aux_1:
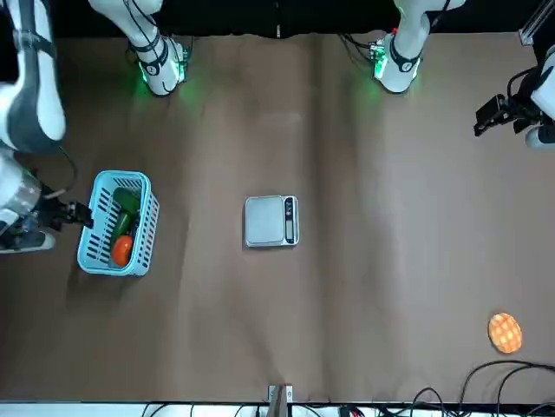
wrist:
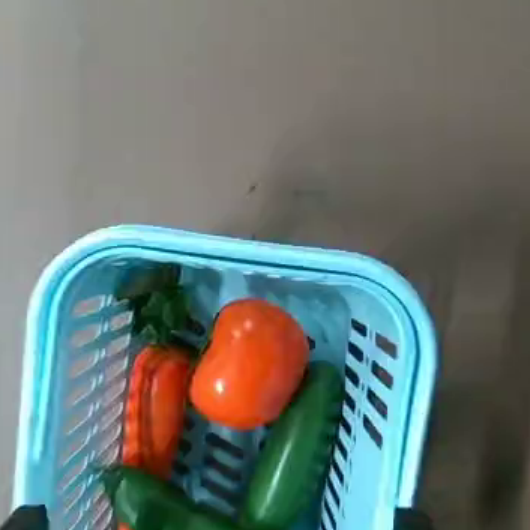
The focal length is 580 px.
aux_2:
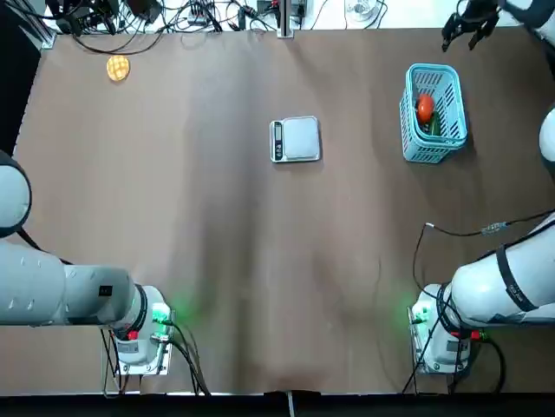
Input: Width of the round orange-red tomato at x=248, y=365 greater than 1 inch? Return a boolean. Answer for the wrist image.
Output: true
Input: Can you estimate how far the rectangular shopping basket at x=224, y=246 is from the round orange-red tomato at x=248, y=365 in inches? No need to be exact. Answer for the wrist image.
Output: 4 inches
